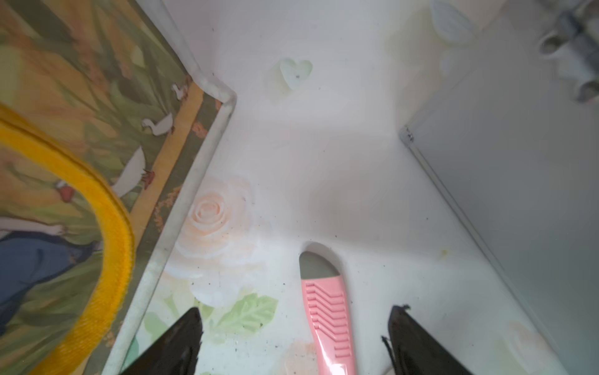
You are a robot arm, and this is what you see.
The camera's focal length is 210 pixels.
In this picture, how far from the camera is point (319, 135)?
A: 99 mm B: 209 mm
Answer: B
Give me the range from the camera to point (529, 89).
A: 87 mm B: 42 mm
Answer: A
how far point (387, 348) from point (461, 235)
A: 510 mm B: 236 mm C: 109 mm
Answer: C
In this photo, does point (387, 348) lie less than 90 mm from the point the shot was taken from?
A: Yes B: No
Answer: B
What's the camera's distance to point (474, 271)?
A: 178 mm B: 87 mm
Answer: A
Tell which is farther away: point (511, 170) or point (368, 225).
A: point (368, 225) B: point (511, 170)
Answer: A
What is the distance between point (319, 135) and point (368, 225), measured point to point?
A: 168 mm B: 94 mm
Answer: B
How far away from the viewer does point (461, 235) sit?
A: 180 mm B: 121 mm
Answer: A
